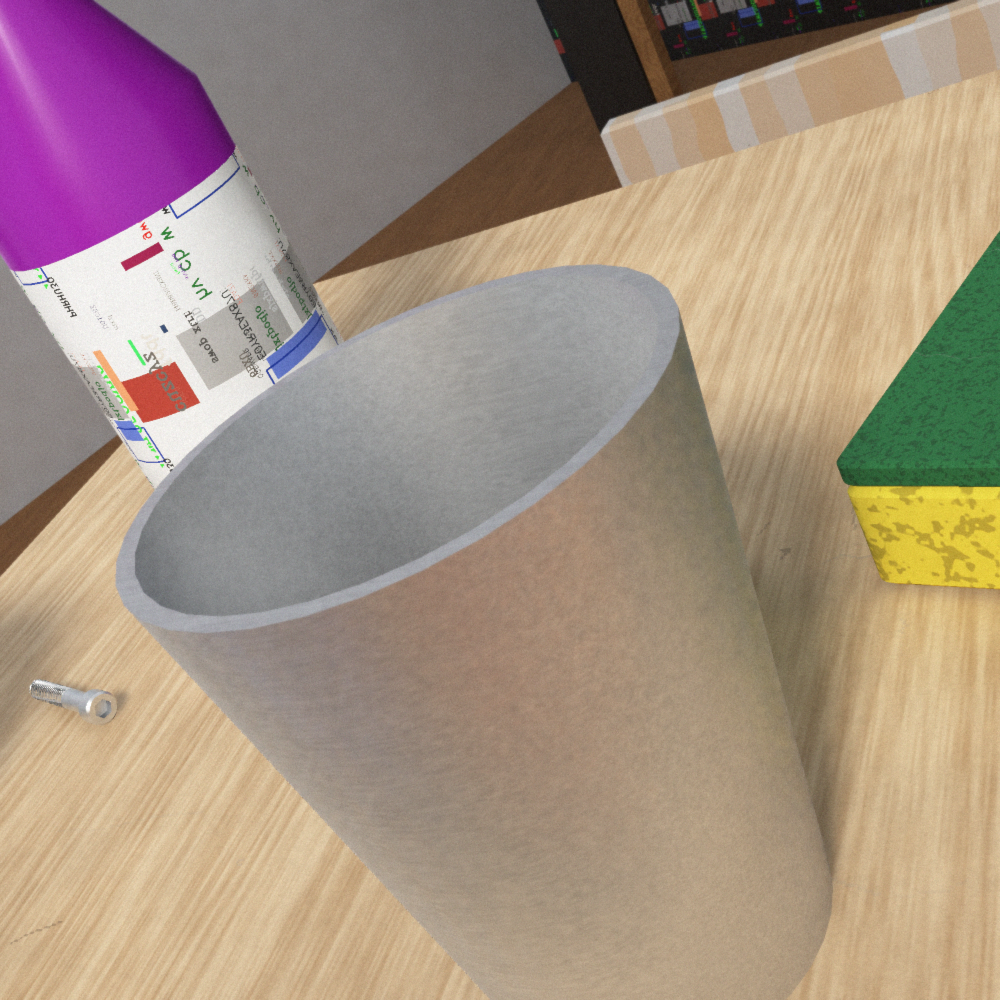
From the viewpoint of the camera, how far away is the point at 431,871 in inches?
7.66

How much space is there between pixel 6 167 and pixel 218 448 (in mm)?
141

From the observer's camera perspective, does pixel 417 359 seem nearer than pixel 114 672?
Yes

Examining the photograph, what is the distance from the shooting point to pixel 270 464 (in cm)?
23.1

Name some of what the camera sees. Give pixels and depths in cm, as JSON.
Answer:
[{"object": "cup", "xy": [515, 658], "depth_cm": 17.0}]

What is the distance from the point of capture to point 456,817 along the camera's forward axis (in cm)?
18.4

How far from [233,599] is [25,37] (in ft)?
0.56

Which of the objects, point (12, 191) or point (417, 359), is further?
point (12, 191)

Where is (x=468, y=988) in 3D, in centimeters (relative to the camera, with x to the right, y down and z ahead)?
(-0.5, 8.5, 25.0)

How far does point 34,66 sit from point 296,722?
0.683ft

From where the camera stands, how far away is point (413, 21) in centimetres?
361.6

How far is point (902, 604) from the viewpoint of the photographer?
285mm

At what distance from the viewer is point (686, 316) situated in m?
0.44

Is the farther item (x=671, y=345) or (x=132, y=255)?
(x=132, y=255)

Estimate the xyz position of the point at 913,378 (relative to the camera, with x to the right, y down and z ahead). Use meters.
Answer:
(0.084, -0.025, 0.291)

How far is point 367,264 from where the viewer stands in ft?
11.15

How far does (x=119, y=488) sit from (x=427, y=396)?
0.33 m

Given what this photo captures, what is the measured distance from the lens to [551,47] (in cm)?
393.5
